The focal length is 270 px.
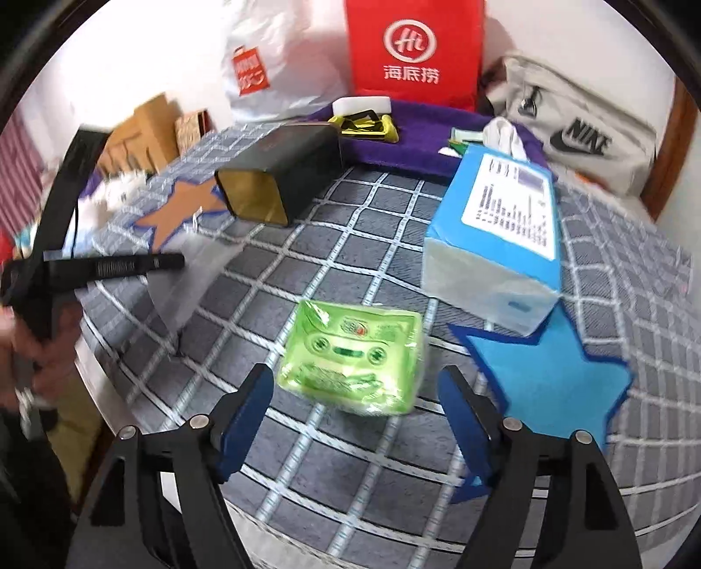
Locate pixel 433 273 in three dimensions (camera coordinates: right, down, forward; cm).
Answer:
(4.8, -1.5, 16.4)

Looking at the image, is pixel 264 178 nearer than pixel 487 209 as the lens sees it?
No

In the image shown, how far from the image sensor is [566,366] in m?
0.142

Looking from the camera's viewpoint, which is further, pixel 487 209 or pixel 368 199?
pixel 368 199

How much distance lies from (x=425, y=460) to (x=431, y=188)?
248mm

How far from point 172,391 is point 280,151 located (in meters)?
0.214

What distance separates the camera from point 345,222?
0.770ft

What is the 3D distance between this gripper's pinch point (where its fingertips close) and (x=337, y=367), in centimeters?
1.1

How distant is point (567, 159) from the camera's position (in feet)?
0.989

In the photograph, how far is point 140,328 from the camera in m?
0.180

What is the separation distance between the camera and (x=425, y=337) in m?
0.165

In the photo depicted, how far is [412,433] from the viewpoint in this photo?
135 millimetres

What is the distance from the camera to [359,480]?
12.1 cm

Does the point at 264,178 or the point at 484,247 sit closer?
the point at 484,247

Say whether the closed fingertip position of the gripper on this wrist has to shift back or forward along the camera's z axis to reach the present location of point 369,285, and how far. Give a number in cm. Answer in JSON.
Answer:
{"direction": "forward", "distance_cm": 6.3}

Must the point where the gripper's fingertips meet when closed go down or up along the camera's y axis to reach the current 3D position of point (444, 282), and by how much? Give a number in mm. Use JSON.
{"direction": "up", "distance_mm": 46}

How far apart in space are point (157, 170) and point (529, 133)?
124.4 cm

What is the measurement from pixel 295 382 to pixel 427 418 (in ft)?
0.251

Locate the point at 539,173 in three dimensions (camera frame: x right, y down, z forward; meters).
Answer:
(0.164, -0.112, 0.181)

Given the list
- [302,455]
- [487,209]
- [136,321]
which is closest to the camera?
[302,455]

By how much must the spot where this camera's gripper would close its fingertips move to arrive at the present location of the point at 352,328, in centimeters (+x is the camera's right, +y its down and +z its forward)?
(-0.3, -2.1, 1.2)

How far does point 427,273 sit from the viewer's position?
16.7 centimetres

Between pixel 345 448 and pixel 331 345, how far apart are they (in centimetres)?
5.9

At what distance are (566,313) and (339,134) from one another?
0.279m

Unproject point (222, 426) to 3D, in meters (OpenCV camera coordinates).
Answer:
(-0.040, 0.038, 0.066)

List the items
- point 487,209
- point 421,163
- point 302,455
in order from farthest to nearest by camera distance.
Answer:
point 421,163, point 487,209, point 302,455

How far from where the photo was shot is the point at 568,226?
8.64 inches
